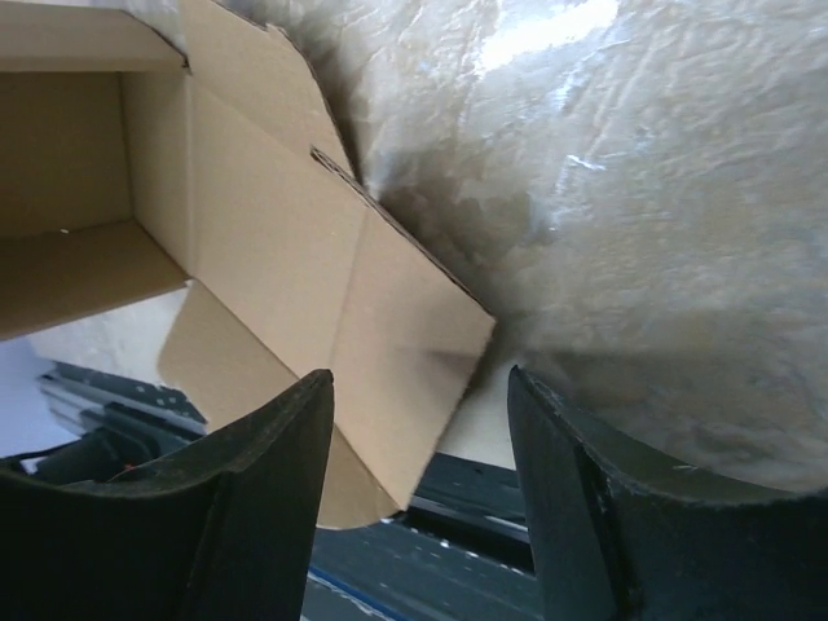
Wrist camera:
Prompt: Measure the gap from the fingertips to the box at column 159, row 174. Use mm. Just the number.
Response: 181

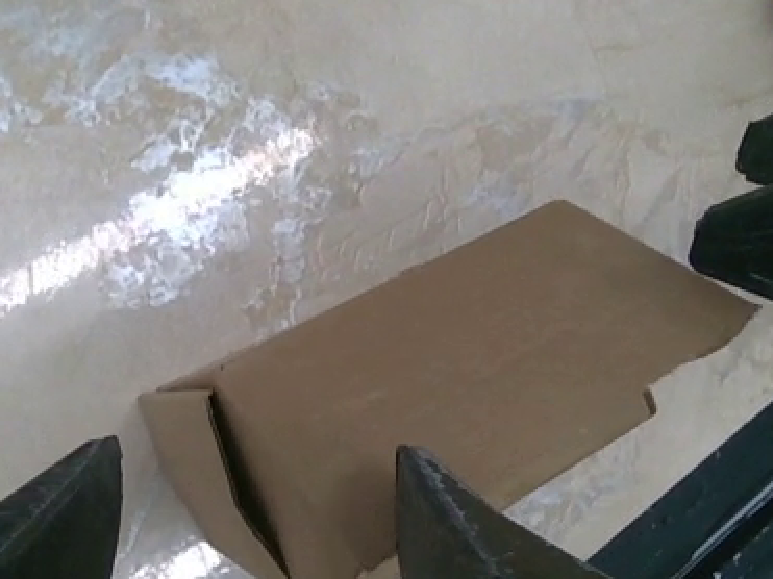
Prompt: Measure the gap from the fingertips to the box at column 511, row 353. Use mm. Just the number.
Response: 66

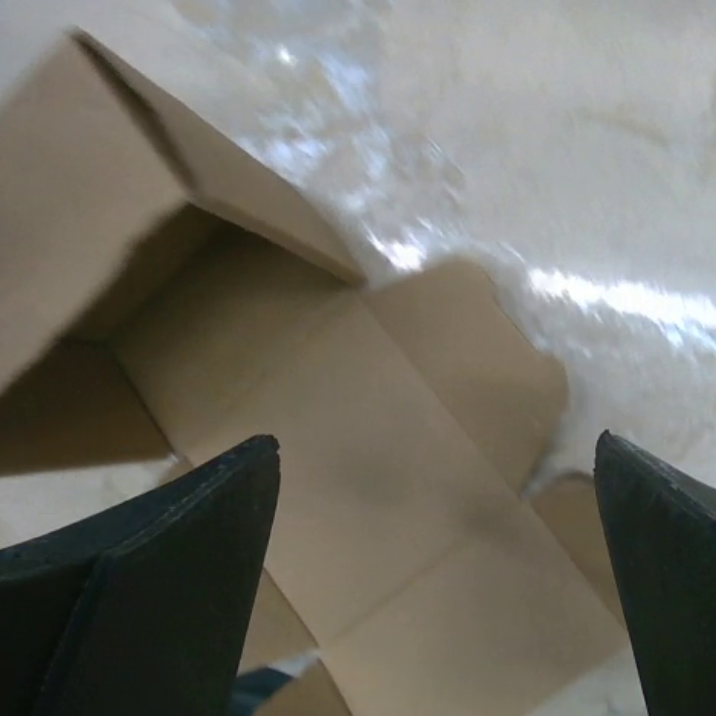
Prompt: Measure the gap from the fingertips to the box at column 150, row 301. Use mm. Just the number.
Response: 169

